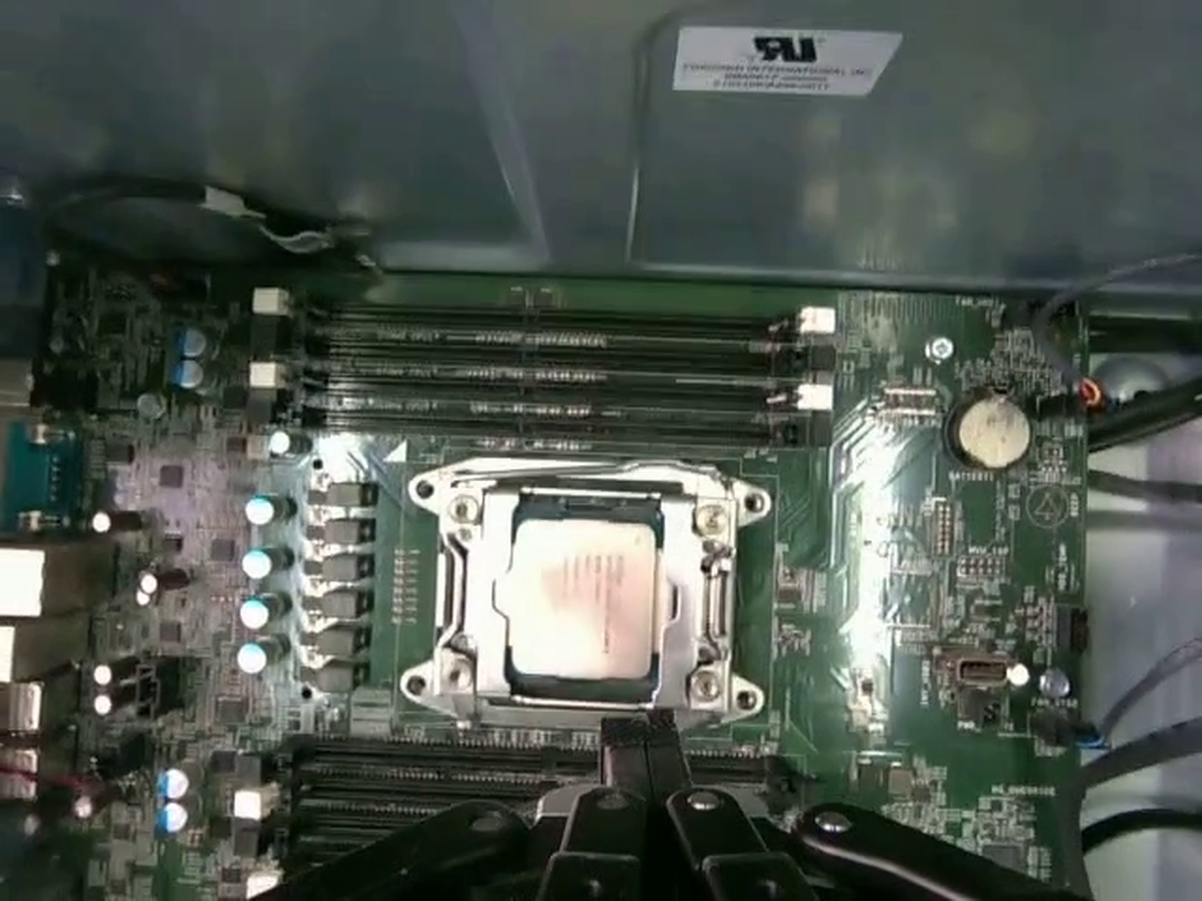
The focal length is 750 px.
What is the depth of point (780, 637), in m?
0.21
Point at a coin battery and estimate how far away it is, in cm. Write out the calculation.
Position in the image: (988, 430)
Opposite edges: (947, 415), (1029, 443)
Apparent size = √((1029 - 947)² + (443 - 415)²) = 87 px
Physical size ≈ 2.3 cm
Depth = focal length · physical size / apparent size = 750 · 2.3 / 87 = 19.8 cm
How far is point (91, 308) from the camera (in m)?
0.22
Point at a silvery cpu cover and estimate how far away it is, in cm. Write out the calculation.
Position in the image: (703, 605)
Opposite edges: (441, 590), (732, 601)
Apparent size = √((732 - 441)² + (601 - 590)²) = 291 px
Physical size ≈ 8.1 cm
Depth = focal length · physical size / apparent size = 750 · 8.1 / 291 = 20.9 cm
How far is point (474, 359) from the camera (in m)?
0.21
